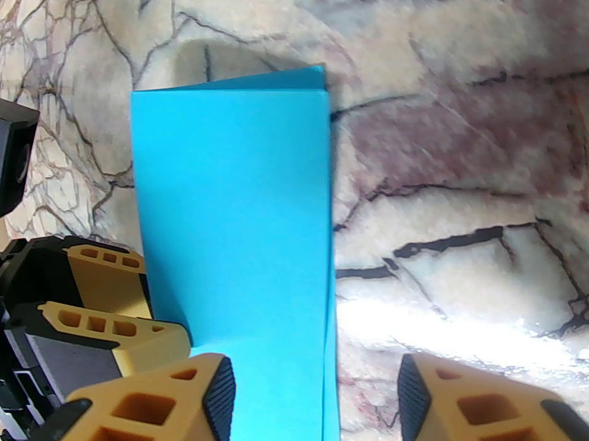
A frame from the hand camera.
what's the in-plane offset to the sheet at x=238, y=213 from the tool tip's line
Give it in inches. Answer: left 1.2 inches, up 0.1 inches
how far ahead along the gripper direction is the sheet
Give it in inches. Answer: 2.4 inches
